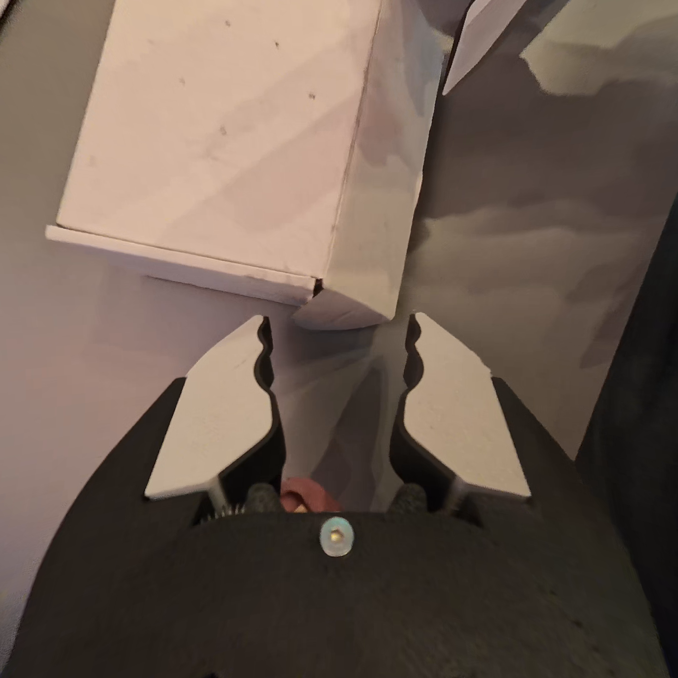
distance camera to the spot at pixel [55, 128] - 16.4 cm
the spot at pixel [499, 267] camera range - 17.3 cm
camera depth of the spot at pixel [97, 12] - 17.0 cm
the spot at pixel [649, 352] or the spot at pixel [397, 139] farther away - The spot at pixel [649, 352]
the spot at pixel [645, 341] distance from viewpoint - 17.2 cm
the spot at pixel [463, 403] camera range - 7.9 cm
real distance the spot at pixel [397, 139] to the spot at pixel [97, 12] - 20.1 cm
